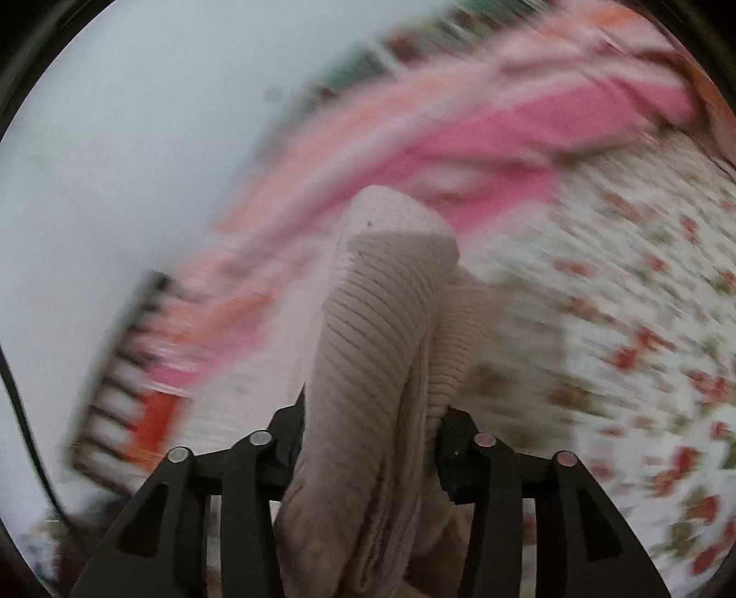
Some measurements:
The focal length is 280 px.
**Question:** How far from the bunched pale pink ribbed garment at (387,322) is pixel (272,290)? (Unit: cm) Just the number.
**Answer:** 44.2

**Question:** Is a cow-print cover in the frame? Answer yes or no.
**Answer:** no

